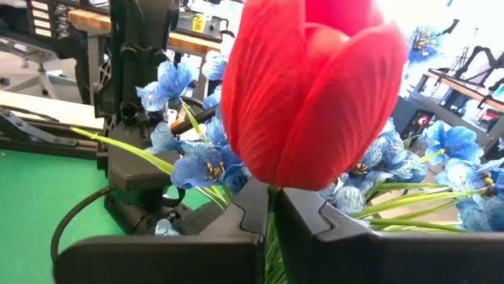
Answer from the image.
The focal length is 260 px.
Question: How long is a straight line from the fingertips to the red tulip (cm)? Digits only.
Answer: 5.8

